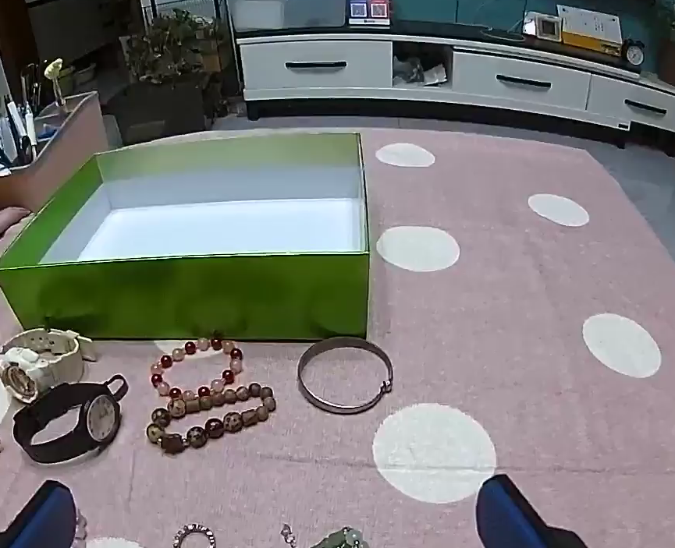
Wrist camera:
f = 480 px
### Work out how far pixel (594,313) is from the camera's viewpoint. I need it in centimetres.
Approx. 35.2 centimetres.

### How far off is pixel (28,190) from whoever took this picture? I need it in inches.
Approx. 19.4 inches.

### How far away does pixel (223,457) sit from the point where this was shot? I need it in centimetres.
Approx. 25.5 centimetres.

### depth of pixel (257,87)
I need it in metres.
Approx. 1.857 metres.

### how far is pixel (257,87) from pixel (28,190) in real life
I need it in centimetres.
Approx. 151.8 centimetres.

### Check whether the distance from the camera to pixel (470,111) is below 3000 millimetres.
Yes.

